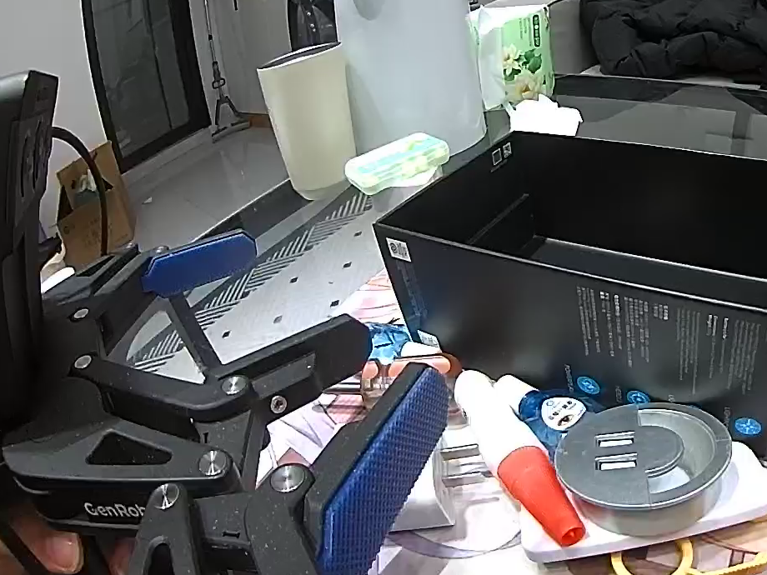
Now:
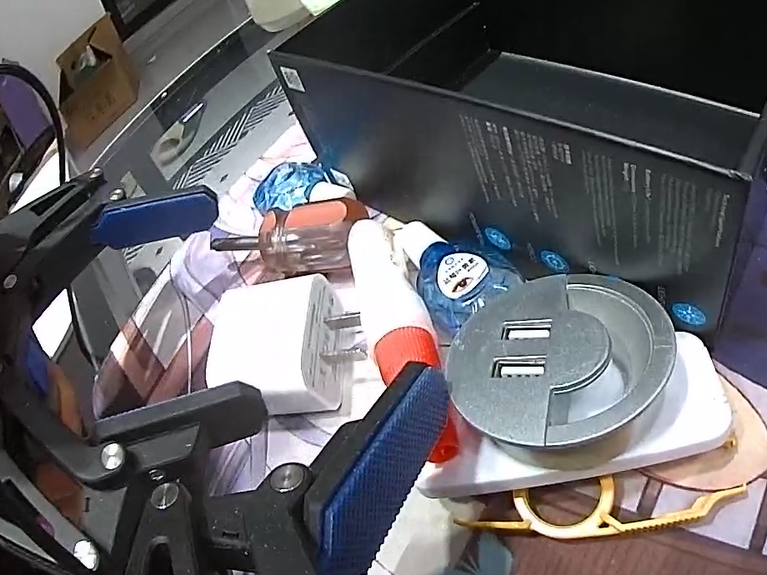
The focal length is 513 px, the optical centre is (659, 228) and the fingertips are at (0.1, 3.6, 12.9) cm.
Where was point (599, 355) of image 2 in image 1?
[675, 450]
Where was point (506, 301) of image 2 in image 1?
[594, 422]
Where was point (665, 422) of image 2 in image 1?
[726, 497]
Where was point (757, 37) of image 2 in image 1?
[764, 216]
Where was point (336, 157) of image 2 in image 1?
[426, 319]
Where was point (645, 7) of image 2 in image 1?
[669, 199]
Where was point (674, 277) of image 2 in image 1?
[739, 396]
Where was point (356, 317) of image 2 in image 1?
[472, 448]
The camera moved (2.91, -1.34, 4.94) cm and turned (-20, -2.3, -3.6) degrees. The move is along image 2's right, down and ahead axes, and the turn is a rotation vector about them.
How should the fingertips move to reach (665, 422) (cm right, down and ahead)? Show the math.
Match in image 1: (726, 497)
Lens distortion: too large to triangulate
Estimated depth ≈ 12.3 cm
Right of the camera ≈ 0.2 cm
Down from the camera ≈ 4.9 cm
From the fingertips = (right, down, depth) - fingertips = (0.2, 4.9, 12.3) - (0.1, 3.6, 12.9) = (0.1, 1.3, -0.6) cm
Is that point where the fingertips would close? maybe
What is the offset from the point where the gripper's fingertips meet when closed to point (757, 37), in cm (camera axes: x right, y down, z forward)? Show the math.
Match in image 1: (764, 216)
Lens distortion: too large to triangulate
Estimated depth ≈ 19.8 cm
Right of the camera ≈ 4.0 cm
Down from the camera ≈ -7.9 cm
From the fingertips = (right, down, depth) - fingertips = (4.0, -7.9, 19.8) - (0.1, 3.6, 12.9) = (3.9, -11.5, 6.9) cm
Is that point where the fingertips would close? no
